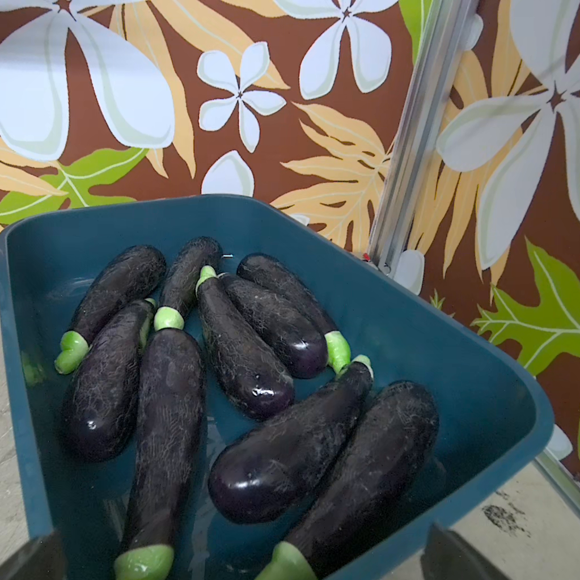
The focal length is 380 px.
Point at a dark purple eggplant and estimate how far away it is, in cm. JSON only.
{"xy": [271, 466], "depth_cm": 19.3}
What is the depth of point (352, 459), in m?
0.201
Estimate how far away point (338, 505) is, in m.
0.190
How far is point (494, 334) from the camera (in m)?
0.380
